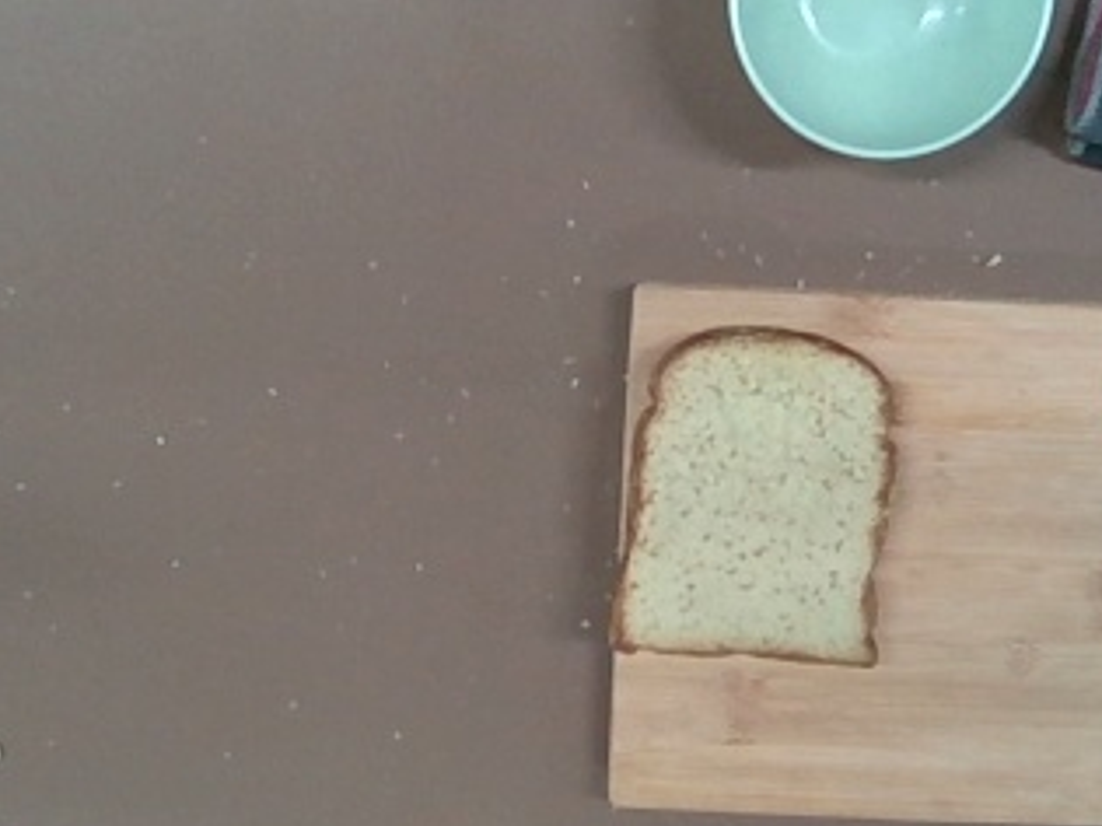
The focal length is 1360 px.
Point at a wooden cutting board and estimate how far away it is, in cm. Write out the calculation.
Pixel: (995, 705)
Opposite edges: (998, 821), (1023, 307)
Apparent size = √((1023 - 998)² + (821 - 307)²) = 515 px
Actual size ≈ 23.4 cm
Depth = focal length · actual size / apparent size = 1360 · 23.4 / 515 = 61.8 cm
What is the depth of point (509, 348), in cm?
58.0
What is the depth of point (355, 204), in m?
0.57
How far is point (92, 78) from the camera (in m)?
0.56
